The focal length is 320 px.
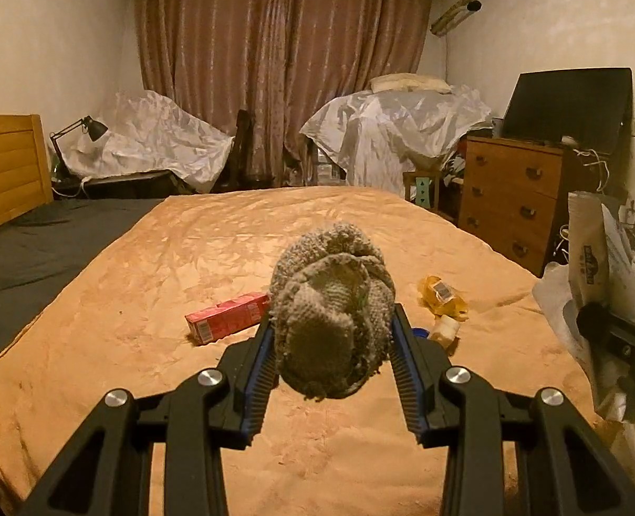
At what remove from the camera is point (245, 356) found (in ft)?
0.276

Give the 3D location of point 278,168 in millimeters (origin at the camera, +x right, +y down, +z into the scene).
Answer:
(-318, -715, 2514)

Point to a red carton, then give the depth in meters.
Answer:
(228, 323), 0.454 meters

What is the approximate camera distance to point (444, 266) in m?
0.676

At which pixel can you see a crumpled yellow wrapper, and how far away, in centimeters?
[441,295], 49.1 centimeters

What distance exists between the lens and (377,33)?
2251 mm

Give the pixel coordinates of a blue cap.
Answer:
(419, 333)

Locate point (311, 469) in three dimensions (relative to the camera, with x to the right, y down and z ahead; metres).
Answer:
(-0.009, 0.202, 0.258)

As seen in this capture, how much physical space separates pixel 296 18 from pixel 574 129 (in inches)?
86.75

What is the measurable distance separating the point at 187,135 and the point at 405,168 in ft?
5.039

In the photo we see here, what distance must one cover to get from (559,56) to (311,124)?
184.0cm

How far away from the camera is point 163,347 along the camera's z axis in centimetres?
42.1

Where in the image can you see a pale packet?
(590, 259)

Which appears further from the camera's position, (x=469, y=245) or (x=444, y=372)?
(x=469, y=245)

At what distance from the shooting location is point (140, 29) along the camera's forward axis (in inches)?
73.84

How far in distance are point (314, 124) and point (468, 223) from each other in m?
1.339

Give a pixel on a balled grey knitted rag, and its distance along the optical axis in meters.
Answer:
(333, 312), 0.086 meters

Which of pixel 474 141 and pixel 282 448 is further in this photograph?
pixel 474 141

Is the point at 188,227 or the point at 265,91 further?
the point at 265,91

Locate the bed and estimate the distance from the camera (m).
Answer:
[333, 459], 0.269 m

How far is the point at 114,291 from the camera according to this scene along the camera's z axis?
0.561 m

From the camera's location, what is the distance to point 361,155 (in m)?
1.984

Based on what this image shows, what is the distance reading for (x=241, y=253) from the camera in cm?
76.9
